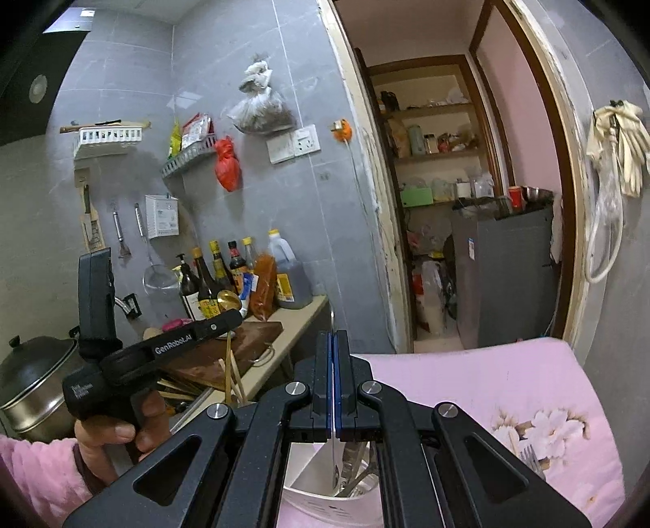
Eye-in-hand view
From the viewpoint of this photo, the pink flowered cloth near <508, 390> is 283 mm away.
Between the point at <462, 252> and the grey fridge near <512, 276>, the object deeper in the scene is the point at <462, 252>.
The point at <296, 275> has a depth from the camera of 757 mm.
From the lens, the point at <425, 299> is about 1591 mm away.
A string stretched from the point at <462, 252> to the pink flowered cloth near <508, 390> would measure 1058 mm.
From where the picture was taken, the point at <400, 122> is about 1658 mm away.
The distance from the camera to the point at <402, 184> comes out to 1822 mm.
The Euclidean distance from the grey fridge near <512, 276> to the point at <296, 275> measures 960 mm.
